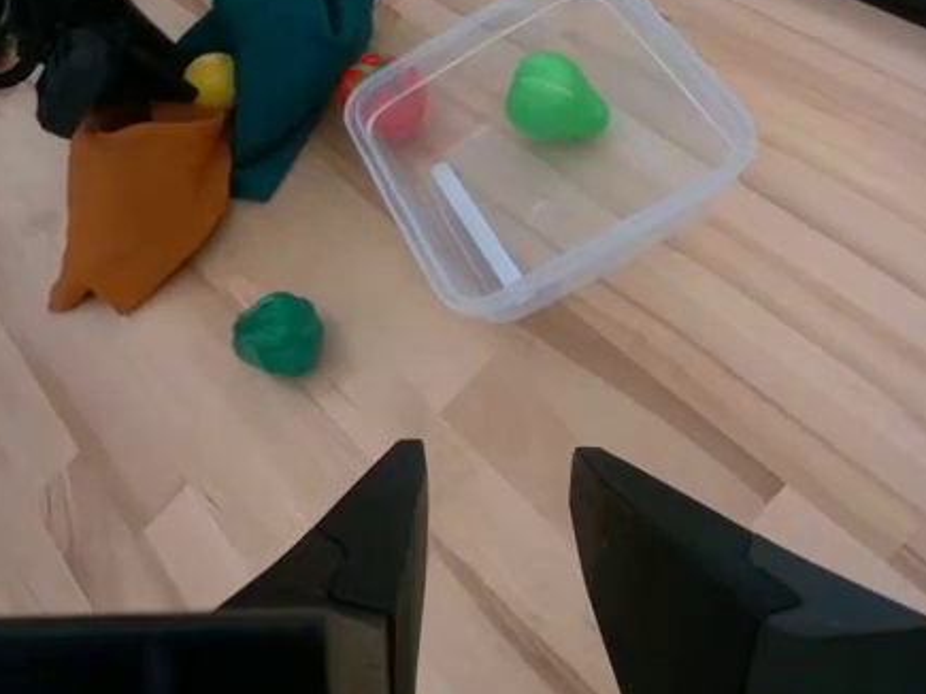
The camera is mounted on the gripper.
Not the length, the width: how wide is the light green toy fruit at (554, 105) in centimetres?
Answer:
5.4 cm.
Compare the yellow lemon with the light green toy fruit at (554, 105): which one is closer to the camera?
Answer:
The light green toy fruit.
